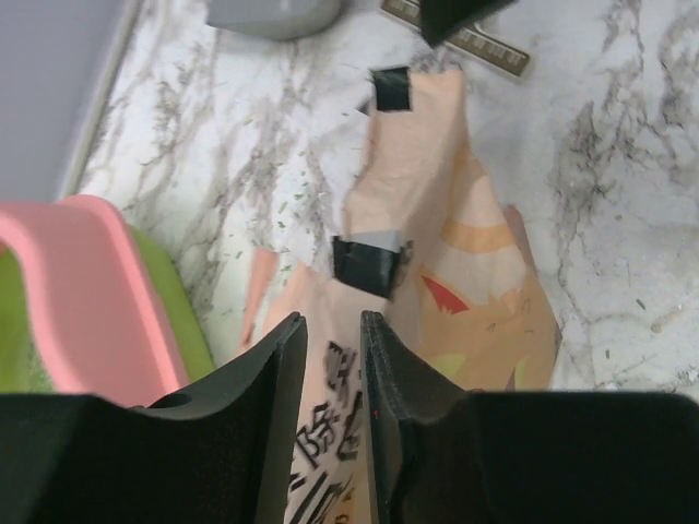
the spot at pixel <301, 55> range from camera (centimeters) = 40.6
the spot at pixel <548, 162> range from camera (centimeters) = 31.1
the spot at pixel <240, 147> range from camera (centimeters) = 41.3
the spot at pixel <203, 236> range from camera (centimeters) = 41.0
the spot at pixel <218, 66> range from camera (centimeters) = 44.2
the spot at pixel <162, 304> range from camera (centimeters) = 31.8
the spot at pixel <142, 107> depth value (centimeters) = 47.2
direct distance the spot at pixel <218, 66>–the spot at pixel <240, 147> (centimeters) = 10.3
